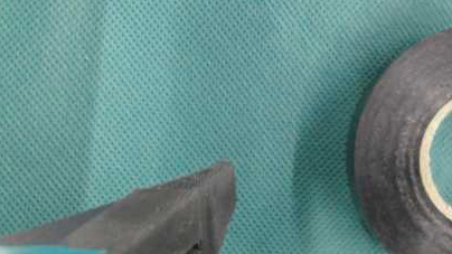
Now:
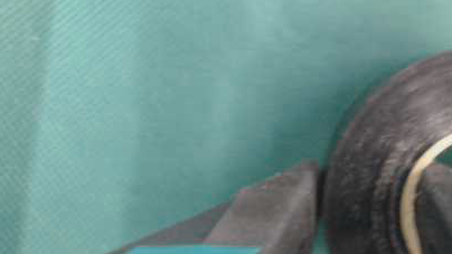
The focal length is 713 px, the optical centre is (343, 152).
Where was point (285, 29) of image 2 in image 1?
[309, 39]
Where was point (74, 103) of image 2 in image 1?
[123, 115]
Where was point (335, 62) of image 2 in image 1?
[354, 66]
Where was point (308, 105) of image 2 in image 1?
[332, 107]
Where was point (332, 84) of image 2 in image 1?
[353, 87]
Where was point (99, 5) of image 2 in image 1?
[142, 26]
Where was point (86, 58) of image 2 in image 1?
[133, 74]
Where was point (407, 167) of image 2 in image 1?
moved
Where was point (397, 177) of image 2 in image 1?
moved
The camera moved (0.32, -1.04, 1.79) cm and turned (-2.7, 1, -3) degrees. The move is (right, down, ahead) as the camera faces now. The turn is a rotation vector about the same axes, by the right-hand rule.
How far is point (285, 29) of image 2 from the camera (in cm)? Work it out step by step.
Match in image 1: (309, 39)
Lens distortion: small
Without the rotation = (309, 39) rotated by (2.7, -1, 3) degrees = (303, 2)
Parallax in y = 2 - 29 = -27 px
Pixels from centre = 2 - 152 = -150 px
Depth = (focal length × move down - pixels from centre × move ahead) / parallax = (713 × (-1.04) - (-150) × 1.79) / (-27) = (-741.52 - (-268.5)) / (-27) = -473.02 / (-27) = 17.5 cm
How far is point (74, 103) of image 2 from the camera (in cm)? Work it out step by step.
Match in image 1: (123, 115)
Lens distortion: small
Without the rotation = (123, 115) rotated by (2.7, -1, 3) degrees = (112, 69)
Parallax in x = 112 - 74 = 38 px
Pixels from centre = 112 - 343 = -231 px
Depth = (focal length × move right - pixels from centre × move ahead) / parallax = (713 × 0.32 - (-231) × 1.79) / 38 = (228.16 - (-413.49)) / 38 = 641.65 / 38 = 16.9 cm
